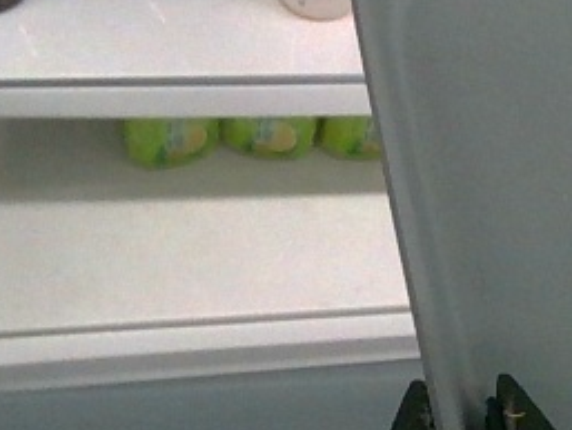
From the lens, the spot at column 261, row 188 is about 94.8 cm away.
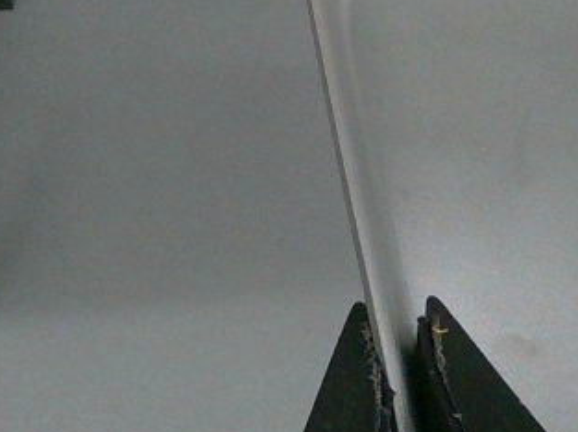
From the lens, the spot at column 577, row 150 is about 12.5 cm away.
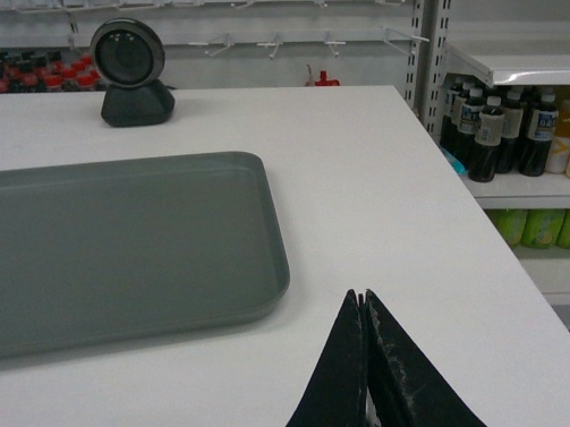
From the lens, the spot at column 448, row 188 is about 46.3 cm away.
